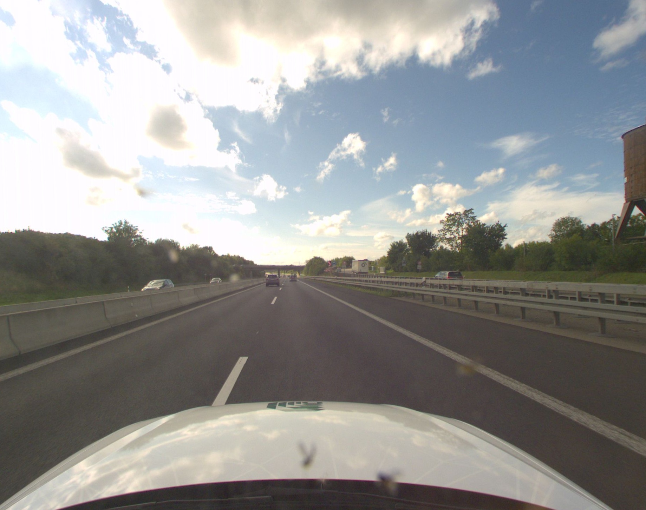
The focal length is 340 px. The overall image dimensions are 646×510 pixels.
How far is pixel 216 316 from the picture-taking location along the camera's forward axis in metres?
12.7

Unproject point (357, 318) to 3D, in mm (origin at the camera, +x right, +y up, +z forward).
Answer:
(1094, -2141, 11635)

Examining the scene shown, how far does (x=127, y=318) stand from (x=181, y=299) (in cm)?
626

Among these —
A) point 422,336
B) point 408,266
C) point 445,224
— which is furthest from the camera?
point 408,266

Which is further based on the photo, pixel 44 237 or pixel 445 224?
pixel 445 224

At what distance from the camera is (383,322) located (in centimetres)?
1075

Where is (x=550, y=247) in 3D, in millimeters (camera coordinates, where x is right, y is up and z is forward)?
(23314, 604, 37975)

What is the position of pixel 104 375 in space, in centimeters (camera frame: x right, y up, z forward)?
(-338, -184, 485)

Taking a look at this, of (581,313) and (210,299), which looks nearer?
(581,313)

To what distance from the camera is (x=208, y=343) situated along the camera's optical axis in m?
7.56

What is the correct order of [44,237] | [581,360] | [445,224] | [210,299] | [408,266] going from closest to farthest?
[581,360]
[210,299]
[44,237]
[445,224]
[408,266]

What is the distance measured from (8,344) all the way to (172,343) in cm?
306

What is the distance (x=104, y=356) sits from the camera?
6.13 meters

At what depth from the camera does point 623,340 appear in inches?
315

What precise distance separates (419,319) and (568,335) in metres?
3.89

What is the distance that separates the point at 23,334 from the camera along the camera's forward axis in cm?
647

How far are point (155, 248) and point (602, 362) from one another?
73.4 metres

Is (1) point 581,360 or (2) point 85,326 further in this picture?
(2) point 85,326

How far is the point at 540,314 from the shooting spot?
12.9m

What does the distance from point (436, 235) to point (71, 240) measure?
62.3 meters

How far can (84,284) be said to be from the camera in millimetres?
39957

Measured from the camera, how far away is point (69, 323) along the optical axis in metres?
7.95

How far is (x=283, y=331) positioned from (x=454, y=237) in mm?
53157
